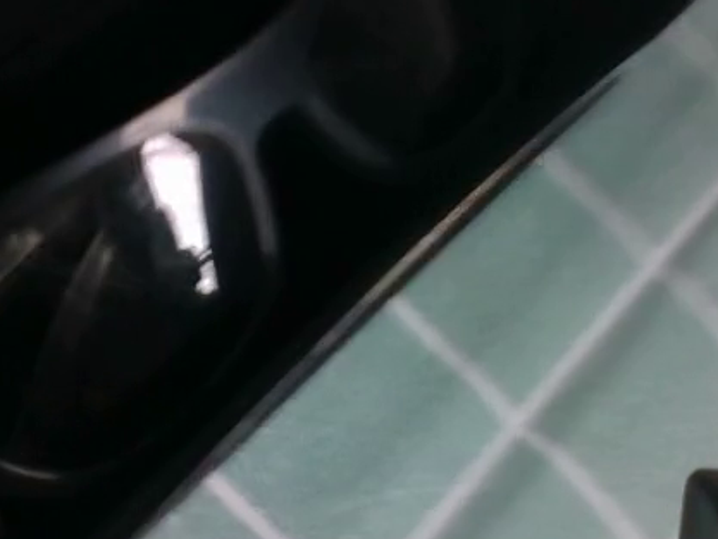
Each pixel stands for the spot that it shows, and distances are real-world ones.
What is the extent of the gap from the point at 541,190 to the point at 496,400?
4.0cm

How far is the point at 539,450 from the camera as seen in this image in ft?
0.558

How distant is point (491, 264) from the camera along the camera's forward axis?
17.8cm

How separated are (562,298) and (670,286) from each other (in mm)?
21

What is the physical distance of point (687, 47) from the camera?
20.3cm

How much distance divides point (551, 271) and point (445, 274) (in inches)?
0.78

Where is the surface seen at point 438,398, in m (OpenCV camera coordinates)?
(0.013, 0.021, 0.169)

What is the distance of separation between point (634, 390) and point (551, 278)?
0.024m

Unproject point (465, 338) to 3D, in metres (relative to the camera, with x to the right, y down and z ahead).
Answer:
(0.018, 0.012, 0.173)

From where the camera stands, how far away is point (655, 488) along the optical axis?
173 mm

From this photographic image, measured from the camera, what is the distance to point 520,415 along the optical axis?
6.73 inches

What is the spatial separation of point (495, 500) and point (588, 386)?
26mm

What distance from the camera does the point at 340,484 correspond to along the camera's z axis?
16.1 cm

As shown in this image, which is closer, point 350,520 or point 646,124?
point 350,520

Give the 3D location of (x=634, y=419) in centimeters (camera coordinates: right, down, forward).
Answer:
(4.7, 2.6, 17.6)

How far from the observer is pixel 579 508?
6.63 inches

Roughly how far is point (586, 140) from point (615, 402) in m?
0.048

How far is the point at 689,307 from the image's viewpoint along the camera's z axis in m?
0.185

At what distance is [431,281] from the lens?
0.175 metres
